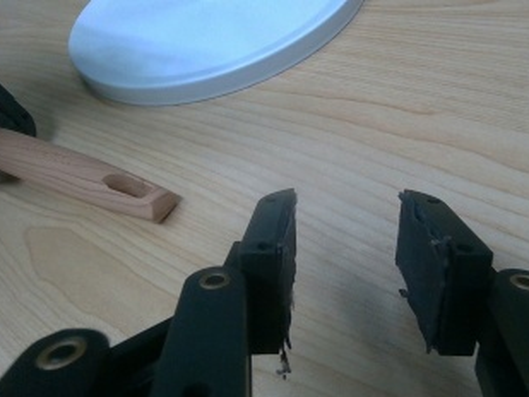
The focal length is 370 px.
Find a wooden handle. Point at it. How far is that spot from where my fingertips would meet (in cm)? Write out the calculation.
Where the fingertips would meet: pixel (340, 226), depth ≈ 11.2 cm
Wooden handle: pixel (23, 156), depth ≈ 17.3 cm
Forward = object depth - fingertip depth = 17.3 - 11.2 = 6.1 cm
Right of the fingertips ≈ -14.4 cm
Down from the fingertips ≈ -2.9 cm
Total distance = √(forward² + right² + down²) = √(6.1² + (-14.4)² + (-2.9)²) = 15.9 cm
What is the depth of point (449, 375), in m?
0.108
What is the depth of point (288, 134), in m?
0.176
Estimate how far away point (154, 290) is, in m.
0.143
